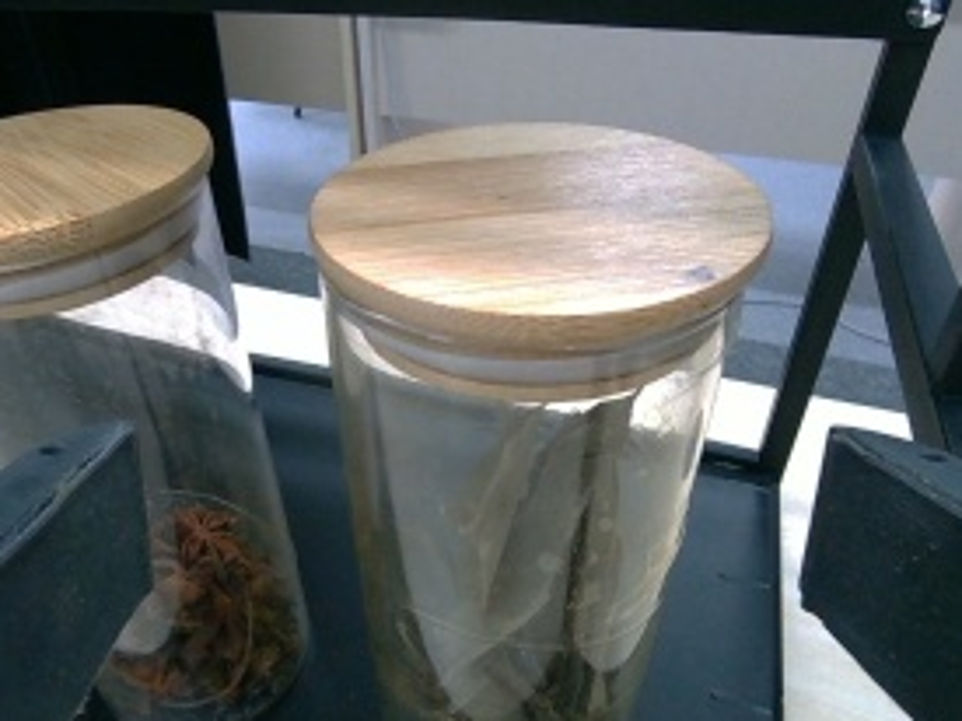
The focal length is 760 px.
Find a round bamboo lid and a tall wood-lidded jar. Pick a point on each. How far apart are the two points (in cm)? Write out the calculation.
Round bamboo lid: pixel (529, 239), depth ≈ 10.3 cm
Tall wood-lidded jar: pixel (29, 236), depth ≈ 11.8 cm
Offset in the image plane ≈ 7.5 cm
Depth offset = 11.8 - 10.3 = 1.5 cm
Total distance = sqrt(offset in the image plane^2 + depth offset^2) = sqrt(7.5^2 + 1.5^2) = 7.6 cm
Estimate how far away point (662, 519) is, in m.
0.130
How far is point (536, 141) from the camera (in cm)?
13.2
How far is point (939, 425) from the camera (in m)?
0.115
